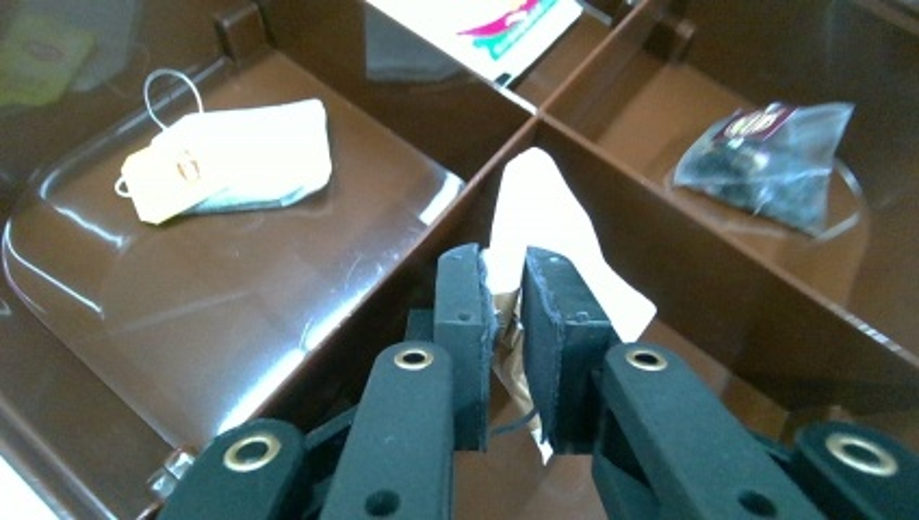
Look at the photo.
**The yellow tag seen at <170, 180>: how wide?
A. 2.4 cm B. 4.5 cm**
A. 2.4 cm

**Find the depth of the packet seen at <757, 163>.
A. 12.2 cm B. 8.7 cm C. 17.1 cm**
C. 17.1 cm

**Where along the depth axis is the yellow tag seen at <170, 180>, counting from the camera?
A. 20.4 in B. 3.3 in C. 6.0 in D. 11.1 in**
C. 6.0 in

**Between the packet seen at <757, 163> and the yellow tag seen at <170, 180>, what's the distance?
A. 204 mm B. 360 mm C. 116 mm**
A. 204 mm

